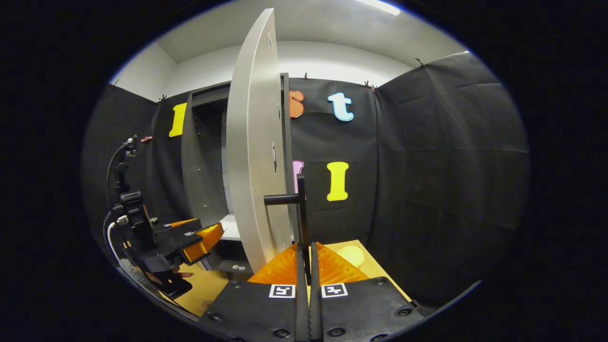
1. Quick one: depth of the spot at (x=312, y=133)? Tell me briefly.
The depth is 90.2 centimeters.
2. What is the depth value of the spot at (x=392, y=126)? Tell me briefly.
It's roughly 82.6 centimeters from the lens.
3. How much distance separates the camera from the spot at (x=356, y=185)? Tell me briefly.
The spot at (x=356, y=185) sits about 97.7 centimeters away.
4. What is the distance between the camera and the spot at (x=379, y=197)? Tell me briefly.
97.5 centimeters or so.
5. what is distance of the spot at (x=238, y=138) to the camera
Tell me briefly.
About 9.9 centimeters.
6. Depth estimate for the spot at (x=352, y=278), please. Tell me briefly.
Roughly 6.9 centimeters.
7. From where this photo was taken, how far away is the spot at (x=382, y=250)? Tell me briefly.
Maybe 88.5 centimeters.
